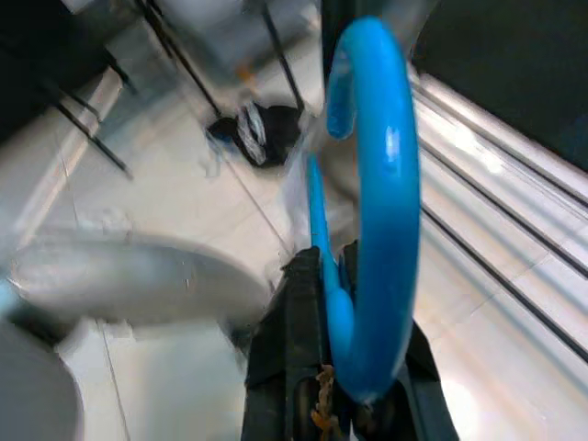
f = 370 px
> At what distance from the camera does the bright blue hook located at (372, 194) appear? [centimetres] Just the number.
5.0
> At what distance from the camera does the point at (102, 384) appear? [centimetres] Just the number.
95.8
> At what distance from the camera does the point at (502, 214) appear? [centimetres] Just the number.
81.1
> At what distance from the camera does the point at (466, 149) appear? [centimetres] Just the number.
90.9
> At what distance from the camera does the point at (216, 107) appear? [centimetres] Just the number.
128.6
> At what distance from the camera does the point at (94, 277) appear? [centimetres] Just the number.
32.4
